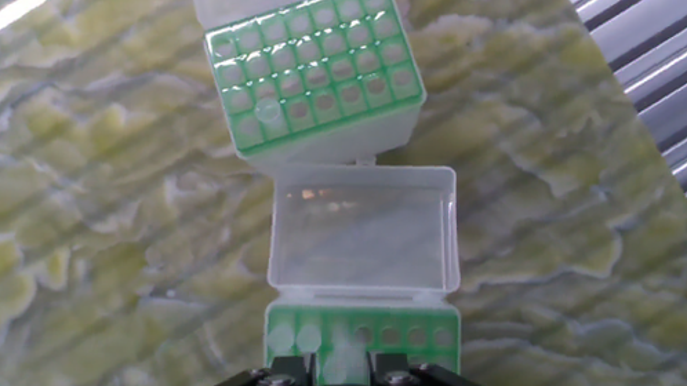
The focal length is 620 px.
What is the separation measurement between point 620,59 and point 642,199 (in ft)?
0.392

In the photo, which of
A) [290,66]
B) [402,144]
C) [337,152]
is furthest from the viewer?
[402,144]

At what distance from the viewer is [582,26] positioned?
20.76 inches

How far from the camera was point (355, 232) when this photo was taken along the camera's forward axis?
525 millimetres

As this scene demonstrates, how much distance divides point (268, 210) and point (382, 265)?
108mm

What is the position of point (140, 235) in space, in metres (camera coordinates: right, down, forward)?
(-0.172, 0.036, 0.531)

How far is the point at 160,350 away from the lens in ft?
1.742

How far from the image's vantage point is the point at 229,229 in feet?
1.739

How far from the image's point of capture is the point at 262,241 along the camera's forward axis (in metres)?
0.530

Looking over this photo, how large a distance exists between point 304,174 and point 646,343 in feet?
1.063

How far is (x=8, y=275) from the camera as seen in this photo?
53.2cm

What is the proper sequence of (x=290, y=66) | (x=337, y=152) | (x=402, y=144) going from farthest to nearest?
(x=402, y=144) → (x=337, y=152) → (x=290, y=66)

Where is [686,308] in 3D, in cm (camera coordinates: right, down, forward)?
(29.0, 9.7, 52.6)

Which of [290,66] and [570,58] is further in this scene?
[570,58]

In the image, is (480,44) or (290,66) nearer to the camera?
(290,66)

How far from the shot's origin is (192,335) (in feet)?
1.741

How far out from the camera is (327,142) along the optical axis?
0.415 metres

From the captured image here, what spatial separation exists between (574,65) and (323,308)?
303 millimetres

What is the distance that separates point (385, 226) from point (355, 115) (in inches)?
6.19

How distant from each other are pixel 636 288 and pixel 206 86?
0.402m

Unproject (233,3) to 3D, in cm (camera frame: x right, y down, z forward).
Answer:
(-9.2, -15.9, 52.6)

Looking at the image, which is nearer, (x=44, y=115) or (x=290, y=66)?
(x=290, y=66)

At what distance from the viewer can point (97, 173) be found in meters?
0.531
